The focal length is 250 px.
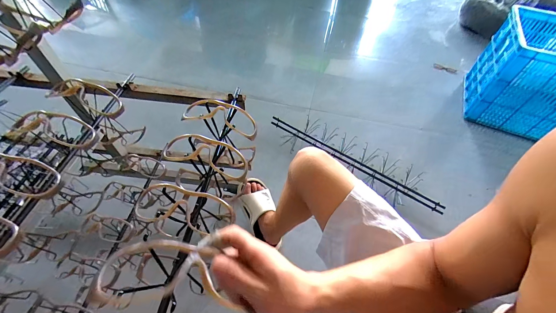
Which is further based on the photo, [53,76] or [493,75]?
[493,75]

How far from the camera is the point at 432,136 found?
115.8 cm

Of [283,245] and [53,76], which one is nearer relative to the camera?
[53,76]

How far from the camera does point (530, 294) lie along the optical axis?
19.5 centimetres

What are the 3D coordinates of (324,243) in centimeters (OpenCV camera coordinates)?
(8.9, 16.5, 47.6)

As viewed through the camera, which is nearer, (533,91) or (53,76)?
(53,76)

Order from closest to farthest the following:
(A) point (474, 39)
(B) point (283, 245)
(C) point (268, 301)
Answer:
(C) point (268, 301)
(B) point (283, 245)
(A) point (474, 39)

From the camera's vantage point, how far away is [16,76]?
0.600m

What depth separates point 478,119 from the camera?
3.969ft

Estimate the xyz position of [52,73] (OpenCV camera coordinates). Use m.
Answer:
(-0.498, -0.183, 0.555)

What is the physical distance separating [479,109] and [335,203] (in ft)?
3.706

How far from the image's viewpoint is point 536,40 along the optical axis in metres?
1.618

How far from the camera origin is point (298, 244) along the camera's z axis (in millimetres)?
808

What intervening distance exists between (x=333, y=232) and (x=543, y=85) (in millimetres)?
1274

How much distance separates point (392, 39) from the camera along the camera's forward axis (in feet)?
5.613

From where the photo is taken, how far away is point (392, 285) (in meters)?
0.297

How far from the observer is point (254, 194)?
792mm

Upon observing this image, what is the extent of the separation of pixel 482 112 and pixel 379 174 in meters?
0.688

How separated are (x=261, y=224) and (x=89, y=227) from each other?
1.391 ft

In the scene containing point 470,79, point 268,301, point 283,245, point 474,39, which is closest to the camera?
point 268,301

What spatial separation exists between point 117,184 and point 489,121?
1.546m

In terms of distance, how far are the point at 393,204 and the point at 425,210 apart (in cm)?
10.8

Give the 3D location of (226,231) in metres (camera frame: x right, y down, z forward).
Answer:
(-0.055, 0.080, 0.268)
